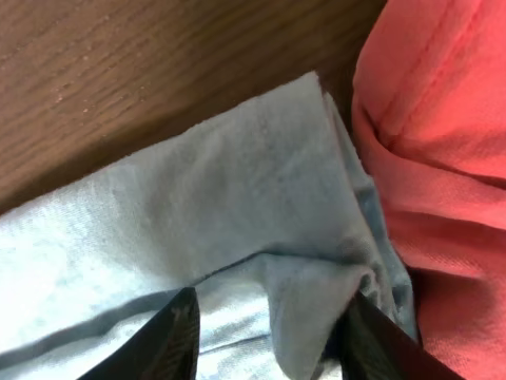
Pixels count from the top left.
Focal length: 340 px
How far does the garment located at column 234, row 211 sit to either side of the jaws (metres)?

Left by 0.008m.

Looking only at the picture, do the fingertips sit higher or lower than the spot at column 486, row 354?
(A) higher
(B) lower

(A) higher

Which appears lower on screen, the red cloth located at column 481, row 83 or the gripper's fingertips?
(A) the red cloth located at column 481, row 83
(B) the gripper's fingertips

(B) the gripper's fingertips

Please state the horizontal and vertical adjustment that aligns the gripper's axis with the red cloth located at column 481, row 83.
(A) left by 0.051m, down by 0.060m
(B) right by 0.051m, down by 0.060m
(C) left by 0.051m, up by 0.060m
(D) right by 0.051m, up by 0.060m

(D) right by 0.051m, up by 0.060m

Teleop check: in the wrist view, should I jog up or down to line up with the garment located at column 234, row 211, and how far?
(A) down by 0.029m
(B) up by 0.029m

(B) up by 0.029m

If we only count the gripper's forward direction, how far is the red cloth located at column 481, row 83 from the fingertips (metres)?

0.011m.

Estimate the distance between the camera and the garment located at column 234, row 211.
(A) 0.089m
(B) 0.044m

(A) 0.089m

